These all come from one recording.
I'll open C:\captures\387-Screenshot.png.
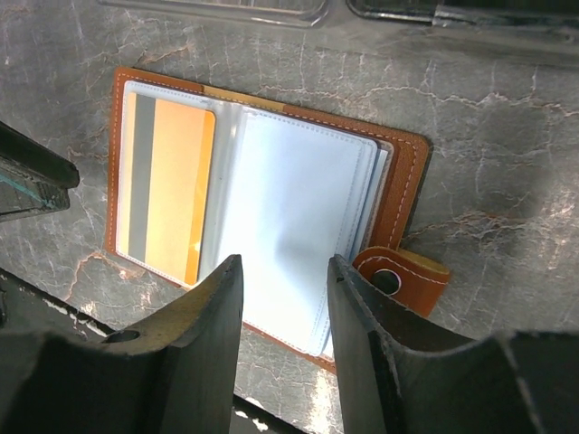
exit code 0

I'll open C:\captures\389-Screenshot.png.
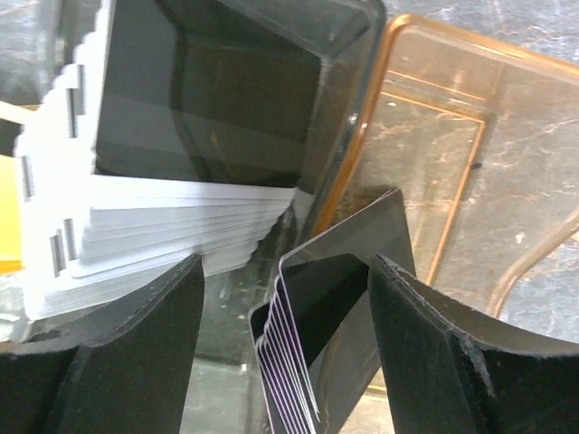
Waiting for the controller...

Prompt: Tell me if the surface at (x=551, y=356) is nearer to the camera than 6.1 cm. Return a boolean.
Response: true

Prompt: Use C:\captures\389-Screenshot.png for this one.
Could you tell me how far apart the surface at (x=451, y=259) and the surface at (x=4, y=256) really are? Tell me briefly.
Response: It's about 18.8 cm.

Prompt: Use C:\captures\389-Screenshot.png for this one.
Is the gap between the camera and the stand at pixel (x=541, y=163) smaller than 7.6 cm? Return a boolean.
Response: false

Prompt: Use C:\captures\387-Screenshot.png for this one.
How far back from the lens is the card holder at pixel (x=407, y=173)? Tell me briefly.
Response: I'd estimate 14.1 cm.

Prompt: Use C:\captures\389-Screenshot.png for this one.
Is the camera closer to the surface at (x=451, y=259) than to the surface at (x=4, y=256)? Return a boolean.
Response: false

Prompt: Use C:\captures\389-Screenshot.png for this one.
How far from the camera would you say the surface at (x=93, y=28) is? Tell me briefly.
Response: Depth: 15.4 cm.

